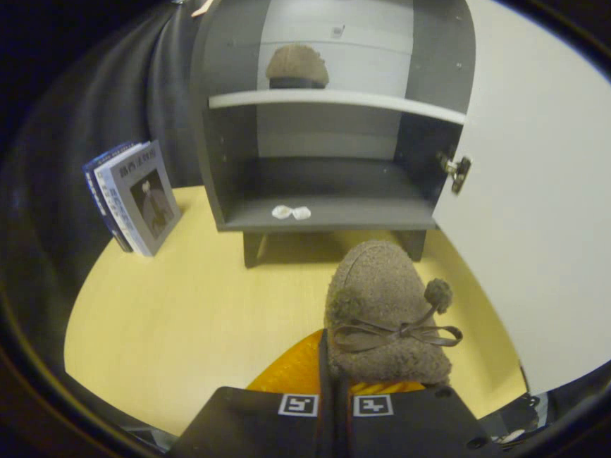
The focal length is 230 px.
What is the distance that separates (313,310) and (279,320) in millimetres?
59

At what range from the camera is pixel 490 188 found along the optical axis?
20.4cm

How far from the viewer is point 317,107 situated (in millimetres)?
474

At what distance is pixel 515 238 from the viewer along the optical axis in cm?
16.7

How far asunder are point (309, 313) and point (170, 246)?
35.8 centimetres

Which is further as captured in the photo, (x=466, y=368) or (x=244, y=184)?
(x=244, y=184)

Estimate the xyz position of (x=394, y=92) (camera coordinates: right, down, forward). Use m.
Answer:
(0.188, -0.372, 0.420)

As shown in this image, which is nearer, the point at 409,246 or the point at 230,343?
the point at 230,343

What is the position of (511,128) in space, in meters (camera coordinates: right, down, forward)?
(0.214, -0.135, 0.151)

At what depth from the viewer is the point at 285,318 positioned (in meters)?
0.33

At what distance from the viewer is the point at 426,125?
0.36 meters

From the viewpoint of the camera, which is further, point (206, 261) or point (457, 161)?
point (206, 261)

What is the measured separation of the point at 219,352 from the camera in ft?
0.92

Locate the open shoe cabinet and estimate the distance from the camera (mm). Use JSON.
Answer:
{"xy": [327, 215], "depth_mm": 343}

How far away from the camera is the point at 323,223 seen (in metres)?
0.33

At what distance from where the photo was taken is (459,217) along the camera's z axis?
270mm

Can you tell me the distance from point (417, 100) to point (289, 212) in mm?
380

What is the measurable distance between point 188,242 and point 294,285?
0.27 metres
